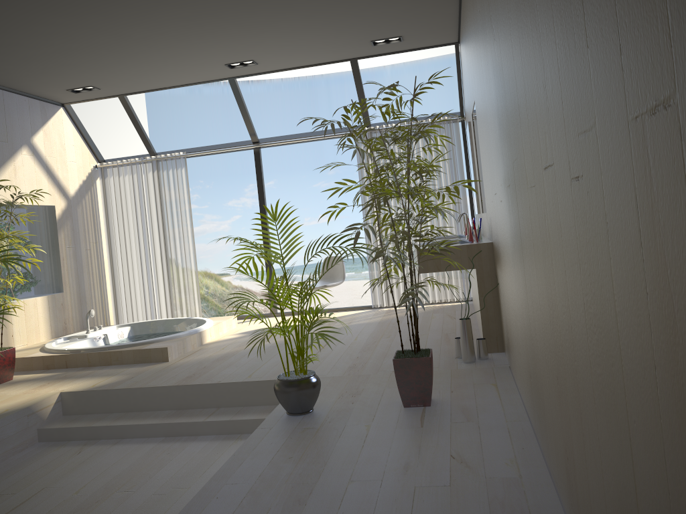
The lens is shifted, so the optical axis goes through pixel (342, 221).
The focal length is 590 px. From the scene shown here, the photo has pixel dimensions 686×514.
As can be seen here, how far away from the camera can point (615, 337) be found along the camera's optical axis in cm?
104

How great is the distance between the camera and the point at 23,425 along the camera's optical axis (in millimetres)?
3939

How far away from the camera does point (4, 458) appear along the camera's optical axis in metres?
3.75

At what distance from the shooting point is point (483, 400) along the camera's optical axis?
10.2 feet

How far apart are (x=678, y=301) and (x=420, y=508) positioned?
5.21 ft

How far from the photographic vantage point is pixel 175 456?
3.52 m

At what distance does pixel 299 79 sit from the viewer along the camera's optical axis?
57.2 feet

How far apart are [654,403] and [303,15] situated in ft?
14.9

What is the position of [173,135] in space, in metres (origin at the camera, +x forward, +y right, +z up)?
(16.47, -4.72, 2.39)

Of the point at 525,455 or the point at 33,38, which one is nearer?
the point at 525,455

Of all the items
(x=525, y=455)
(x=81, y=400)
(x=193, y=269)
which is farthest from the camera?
(x=193, y=269)

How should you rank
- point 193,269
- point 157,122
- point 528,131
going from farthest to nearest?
point 157,122
point 193,269
point 528,131

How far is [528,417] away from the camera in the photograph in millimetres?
2823

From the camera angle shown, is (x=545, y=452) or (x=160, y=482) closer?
(x=545, y=452)

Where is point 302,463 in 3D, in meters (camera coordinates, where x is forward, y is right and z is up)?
(2.53, -0.17, -1.03)

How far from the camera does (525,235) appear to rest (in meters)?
2.19

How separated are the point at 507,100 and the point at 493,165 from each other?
108 centimetres

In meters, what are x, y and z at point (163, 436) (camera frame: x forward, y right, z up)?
(3.89, -1.18, -1.41)

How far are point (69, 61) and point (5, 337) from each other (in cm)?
269

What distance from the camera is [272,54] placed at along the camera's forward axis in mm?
5846

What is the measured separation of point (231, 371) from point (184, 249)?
3066mm

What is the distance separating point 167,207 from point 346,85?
36.2ft
